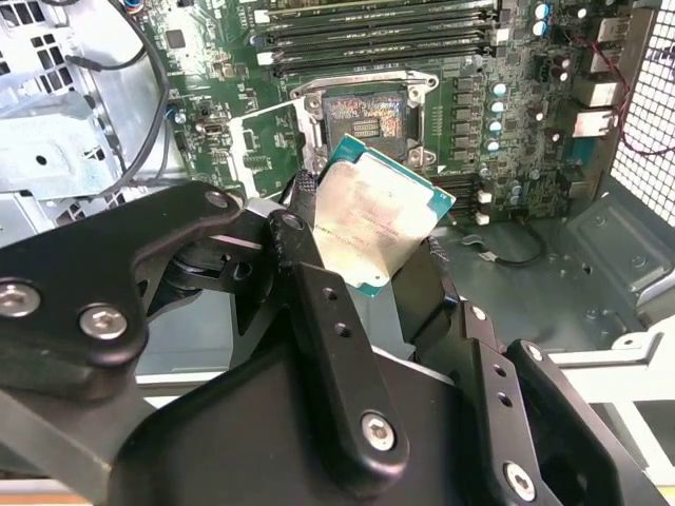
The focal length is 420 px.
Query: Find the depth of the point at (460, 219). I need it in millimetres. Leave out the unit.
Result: 347
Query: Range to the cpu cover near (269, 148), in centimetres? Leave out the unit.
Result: 31.6
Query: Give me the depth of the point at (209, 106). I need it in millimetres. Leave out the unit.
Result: 298
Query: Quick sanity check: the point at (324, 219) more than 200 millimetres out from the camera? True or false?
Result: false
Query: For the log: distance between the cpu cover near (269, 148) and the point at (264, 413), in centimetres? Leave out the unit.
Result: 27.5
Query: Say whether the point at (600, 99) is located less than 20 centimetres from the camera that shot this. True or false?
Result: false
